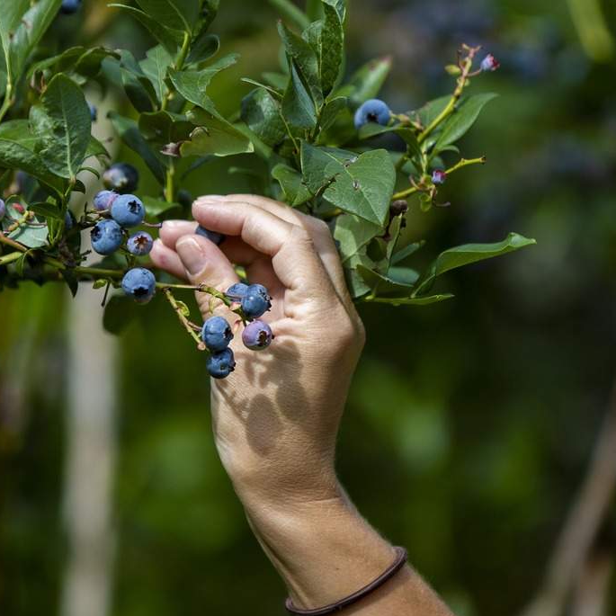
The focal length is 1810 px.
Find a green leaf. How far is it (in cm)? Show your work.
Pixel: (471, 257)
Edge pixels: (414, 293), (531, 238)
Size in pixels = √((531 − 414)² + (293 − 238)²) = 129 px
Physical size ≈ 5.8 cm
Distance = focal length × physical size ÷ size in pixels = 1810 × 5.8 ÷ 129 = 81.4 cm
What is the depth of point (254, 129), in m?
0.823
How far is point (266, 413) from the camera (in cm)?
86.4
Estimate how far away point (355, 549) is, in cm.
88.3
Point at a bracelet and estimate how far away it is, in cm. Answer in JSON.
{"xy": [353, 595], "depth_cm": 88.1}
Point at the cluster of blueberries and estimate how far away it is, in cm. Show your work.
Pixel: (249, 333)
Edge pixels: (209, 373), (263, 286)
Size in pixels = √((263 − 209)² + (373 − 286)²) = 102 px
Physical size ≈ 4.5 cm
Distance = focal length × physical size ÷ size in pixels = 1810 × 4.5 ÷ 102 = 79.9 cm
